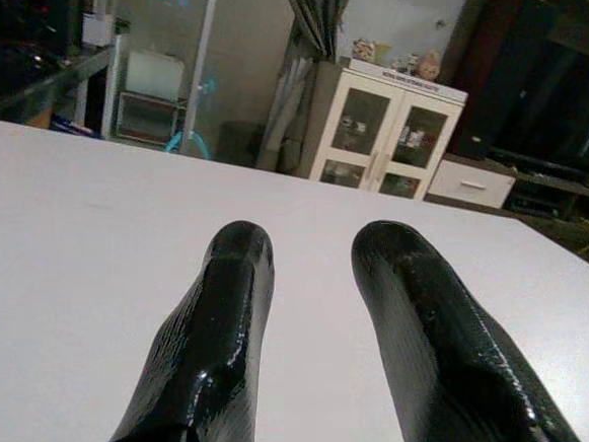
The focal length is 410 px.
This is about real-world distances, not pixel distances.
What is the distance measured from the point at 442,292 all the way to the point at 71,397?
0.613 feet

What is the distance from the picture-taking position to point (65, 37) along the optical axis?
0.998 meters

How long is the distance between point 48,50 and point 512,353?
1.200 m

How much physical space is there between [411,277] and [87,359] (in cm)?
19.4

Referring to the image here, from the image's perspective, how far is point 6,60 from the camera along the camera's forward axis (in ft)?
2.685

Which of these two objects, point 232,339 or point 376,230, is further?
point 376,230

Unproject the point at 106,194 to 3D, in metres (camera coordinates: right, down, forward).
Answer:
(-0.183, -0.026, 0.392)

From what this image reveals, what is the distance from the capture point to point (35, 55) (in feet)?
2.944

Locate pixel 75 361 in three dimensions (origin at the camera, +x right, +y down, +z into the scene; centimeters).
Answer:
(-11.2, 7.1, 20.6)

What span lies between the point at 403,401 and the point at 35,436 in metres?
0.165

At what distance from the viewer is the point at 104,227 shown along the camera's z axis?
0.332 meters

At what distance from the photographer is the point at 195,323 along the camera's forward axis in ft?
0.209

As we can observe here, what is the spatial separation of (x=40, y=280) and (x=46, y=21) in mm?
1002

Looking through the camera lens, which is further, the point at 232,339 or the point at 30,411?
the point at 30,411

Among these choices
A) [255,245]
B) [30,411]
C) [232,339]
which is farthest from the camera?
[30,411]

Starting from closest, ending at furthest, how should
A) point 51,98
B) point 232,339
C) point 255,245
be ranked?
point 232,339
point 255,245
point 51,98

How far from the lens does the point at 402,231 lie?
94 mm

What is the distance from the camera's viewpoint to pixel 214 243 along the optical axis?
0.303 ft

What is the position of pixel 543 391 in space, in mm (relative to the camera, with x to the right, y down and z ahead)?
(38, 26, 63)

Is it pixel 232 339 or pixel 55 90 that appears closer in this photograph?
pixel 232 339

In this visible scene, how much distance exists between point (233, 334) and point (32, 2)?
1.217 m

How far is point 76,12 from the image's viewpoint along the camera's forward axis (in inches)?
39.86

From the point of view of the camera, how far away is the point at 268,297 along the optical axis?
0.288 ft
